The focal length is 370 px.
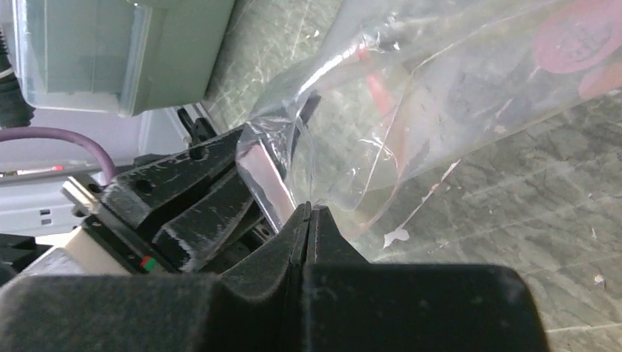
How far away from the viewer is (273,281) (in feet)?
0.232

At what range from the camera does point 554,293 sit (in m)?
0.244

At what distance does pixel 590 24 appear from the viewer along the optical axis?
0.675 feet

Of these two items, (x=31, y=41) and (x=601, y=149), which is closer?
(x=601, y=149)

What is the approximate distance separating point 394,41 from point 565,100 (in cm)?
13.5

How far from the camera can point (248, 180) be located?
0.598 ft

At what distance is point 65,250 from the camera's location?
5.91 inches

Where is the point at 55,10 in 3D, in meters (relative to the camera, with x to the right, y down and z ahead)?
(-0.256, -0.165, 0.375)

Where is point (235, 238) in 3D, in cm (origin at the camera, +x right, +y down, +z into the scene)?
(-3.6, 3.0, 18.1)

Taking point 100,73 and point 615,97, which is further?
point 100,73

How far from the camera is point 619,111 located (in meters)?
0.203

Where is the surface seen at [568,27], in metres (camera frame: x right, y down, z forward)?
(0.157, -0.090, 0.214)

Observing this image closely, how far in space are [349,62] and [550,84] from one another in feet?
0.535

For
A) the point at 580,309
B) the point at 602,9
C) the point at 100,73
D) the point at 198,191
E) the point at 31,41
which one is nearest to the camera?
the point at 198,191

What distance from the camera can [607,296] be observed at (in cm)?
22.2

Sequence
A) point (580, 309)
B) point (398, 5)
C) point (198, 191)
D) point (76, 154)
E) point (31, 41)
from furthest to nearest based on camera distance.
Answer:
point (76, 154)
point (31, 41)
point (398, 5)
point (580, 309)
point (198, 191)

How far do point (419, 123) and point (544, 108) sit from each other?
0.091 meters

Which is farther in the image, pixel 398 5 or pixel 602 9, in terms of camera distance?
pixel 398 5

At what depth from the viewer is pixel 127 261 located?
159mm

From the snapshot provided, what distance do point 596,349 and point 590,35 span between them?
0.198 metres

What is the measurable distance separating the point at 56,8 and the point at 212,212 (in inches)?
13.62

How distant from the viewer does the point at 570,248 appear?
233 millimetres

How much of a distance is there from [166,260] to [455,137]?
8.67 inches
